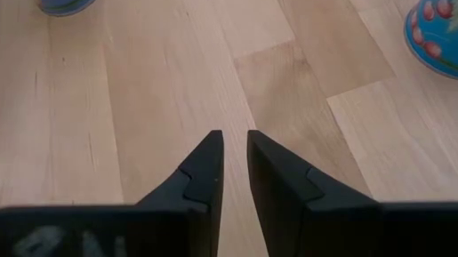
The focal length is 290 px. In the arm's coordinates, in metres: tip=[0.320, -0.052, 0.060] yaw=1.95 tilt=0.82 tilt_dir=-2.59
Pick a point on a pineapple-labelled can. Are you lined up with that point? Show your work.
Pineapple-labelled can: at (450, 26)
Going straight down, the gripper lands at: (251, 178)
Offset right in the picture ≈ 0.112 m
Offset up in the picture ≈ 0.071 m
Picture right, in the arm's axes = (cos(yaw), sin(yaw)) = (cos(1.95), sin(1.95)) = (-0.370, 0.929)
Picture up, in the arm's axes = (-sin(yaw), cos(yaw)) = (-0.929, -0.370)
Move = offset right · picture right + offset up · picture up = 0.112 · (-0.370, 0.929) + 0.071 · (-0.929, -0.370) = (-0.107, 0.078) m
Goal = tip + move = (0.320, -0.052) + (-0.107, 0.078) = (0.213, 0.026) m
Length of the move = √((-0.107)² + 0.078²) = 0.132 m
Lined up (within 0.02 m)? 0.132 ≥ 0.02, so no
